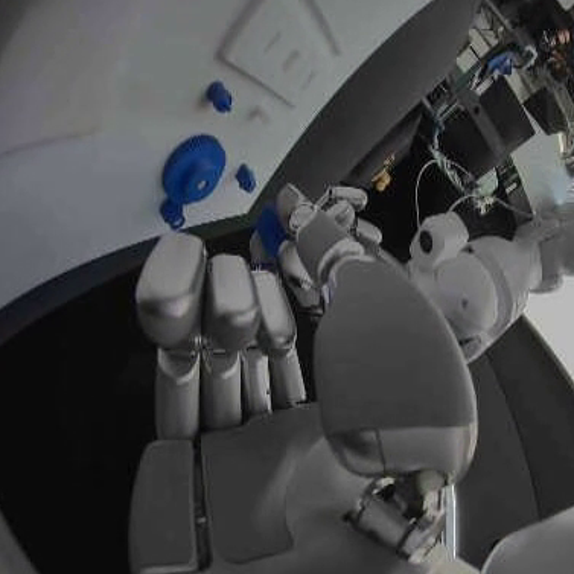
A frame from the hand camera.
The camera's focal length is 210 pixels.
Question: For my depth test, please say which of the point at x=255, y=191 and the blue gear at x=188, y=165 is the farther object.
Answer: point at x=255, y=191

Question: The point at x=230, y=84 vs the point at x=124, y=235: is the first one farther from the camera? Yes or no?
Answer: no

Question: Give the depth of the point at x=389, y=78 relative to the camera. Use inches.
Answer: 9.8

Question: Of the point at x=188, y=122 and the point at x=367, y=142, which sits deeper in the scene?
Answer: point at x=367, y=142

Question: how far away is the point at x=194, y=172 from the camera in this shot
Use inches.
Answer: 5.9

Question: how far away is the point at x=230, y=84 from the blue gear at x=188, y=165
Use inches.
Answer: 2.4

